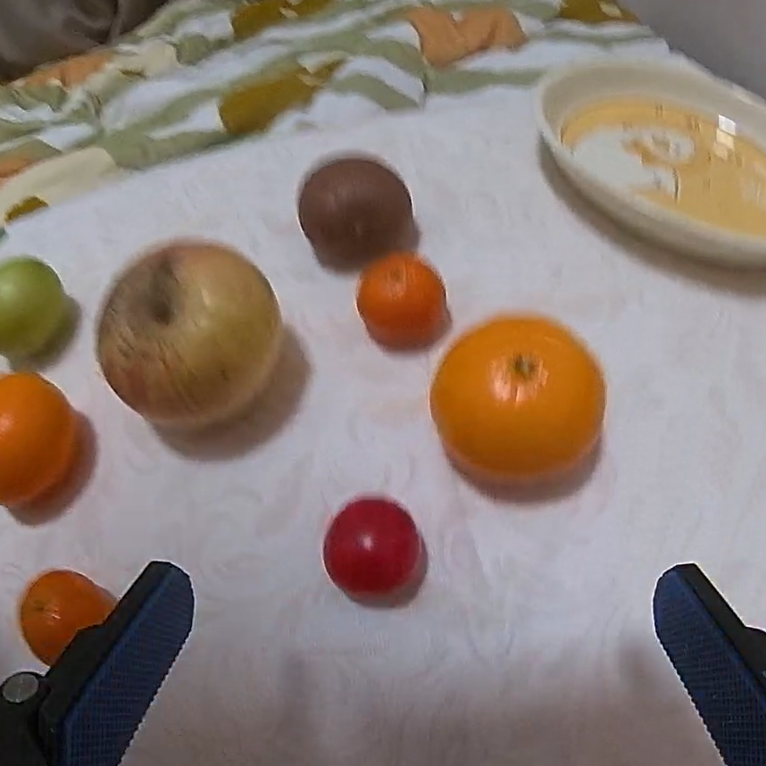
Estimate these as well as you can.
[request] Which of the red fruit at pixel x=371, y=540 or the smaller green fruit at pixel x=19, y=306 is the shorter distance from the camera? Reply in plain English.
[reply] The red fruit is the nearer one.
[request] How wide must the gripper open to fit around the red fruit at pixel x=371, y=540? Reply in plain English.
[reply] roughly 31 millimetres
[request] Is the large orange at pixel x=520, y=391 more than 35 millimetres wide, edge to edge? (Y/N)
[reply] Y
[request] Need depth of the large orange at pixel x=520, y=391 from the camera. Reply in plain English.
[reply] I'd estimate 164 millimetres.
